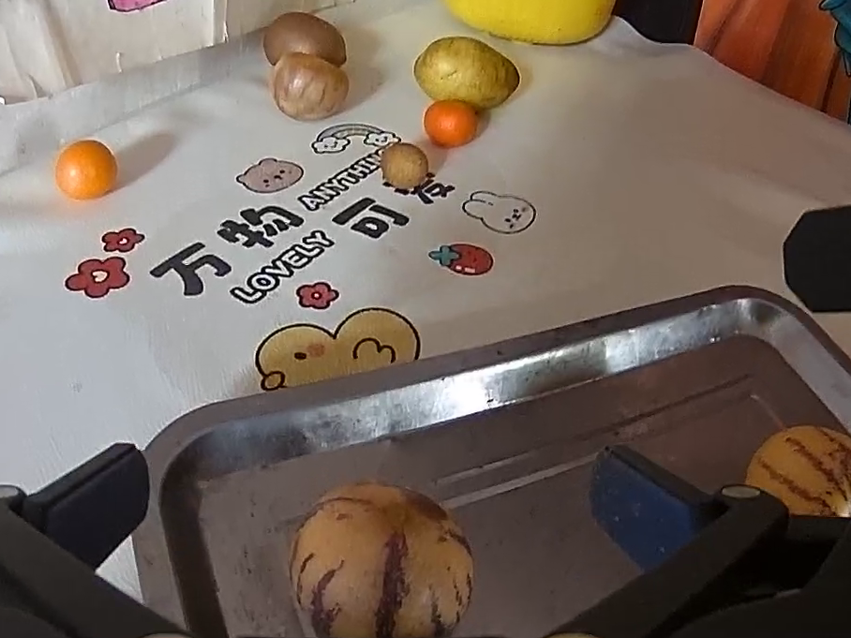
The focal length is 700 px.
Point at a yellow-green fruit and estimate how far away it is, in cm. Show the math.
Pixel: (454, 70)
Edges: (416, 61), (519, 83)
Span in pixels = √((519 − 416)² + (83 − 61)²) = 105 px
True span ≈ 7.5 cm
Distance = focal length × true span / span in pixels = 700 × 7.5 / 105 = 50.0 cm
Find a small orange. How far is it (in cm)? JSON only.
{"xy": [83, 168], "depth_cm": 35.8}
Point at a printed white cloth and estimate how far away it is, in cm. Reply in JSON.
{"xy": [26, 328], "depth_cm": 28.9}
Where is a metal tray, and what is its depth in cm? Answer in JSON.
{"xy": [500, 434], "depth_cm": 25.3}
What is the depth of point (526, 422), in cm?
25.8
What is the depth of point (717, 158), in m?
0.465
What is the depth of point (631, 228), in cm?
38.5
